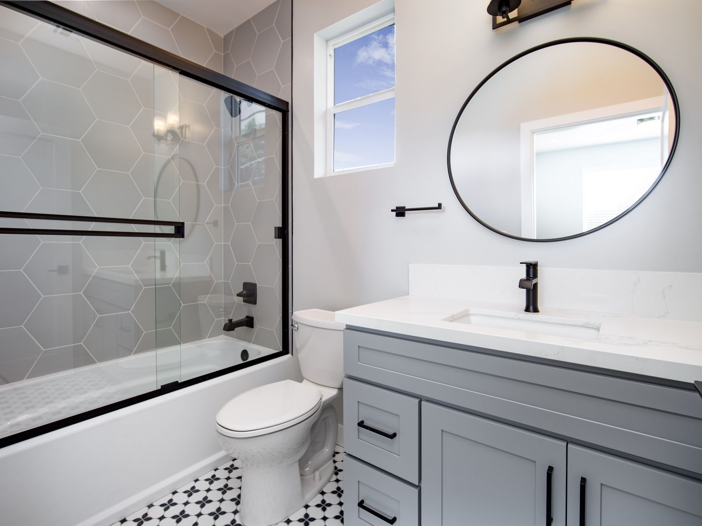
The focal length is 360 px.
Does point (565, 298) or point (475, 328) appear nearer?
point (475, 328)

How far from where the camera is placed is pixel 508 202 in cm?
152

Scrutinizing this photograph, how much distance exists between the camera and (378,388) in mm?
1254

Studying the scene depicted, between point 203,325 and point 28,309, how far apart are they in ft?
2.57

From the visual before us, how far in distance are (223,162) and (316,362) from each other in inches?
49.5

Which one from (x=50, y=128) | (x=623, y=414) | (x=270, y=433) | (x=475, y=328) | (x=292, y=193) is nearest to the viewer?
(x=623, y=414)

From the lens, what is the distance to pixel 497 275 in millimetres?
1549

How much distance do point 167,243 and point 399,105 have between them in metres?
1.40

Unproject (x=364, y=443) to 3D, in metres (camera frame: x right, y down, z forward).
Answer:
(0.05, 0.64, 1.29)

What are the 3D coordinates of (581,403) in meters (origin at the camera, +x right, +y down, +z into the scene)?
(0.56, 0.34, 0.89)

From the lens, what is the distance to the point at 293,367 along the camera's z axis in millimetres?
2344

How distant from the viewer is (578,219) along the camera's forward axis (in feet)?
4.50

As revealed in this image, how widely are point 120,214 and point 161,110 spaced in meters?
0.57

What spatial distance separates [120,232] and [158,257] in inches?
8.2

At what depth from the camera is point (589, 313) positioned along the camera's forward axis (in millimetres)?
1329

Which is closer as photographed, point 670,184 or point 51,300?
point 670,184

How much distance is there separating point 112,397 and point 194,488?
573mm

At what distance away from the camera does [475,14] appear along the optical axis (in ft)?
5.25

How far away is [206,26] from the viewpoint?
106 inches

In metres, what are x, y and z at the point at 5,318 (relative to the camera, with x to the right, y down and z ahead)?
(-1.58, 0.25, 1.63)

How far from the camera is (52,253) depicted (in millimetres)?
1676

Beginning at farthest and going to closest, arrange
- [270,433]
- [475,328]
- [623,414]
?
[270,433], [475,328], [623,414]

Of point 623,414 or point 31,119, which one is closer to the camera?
point 623,414
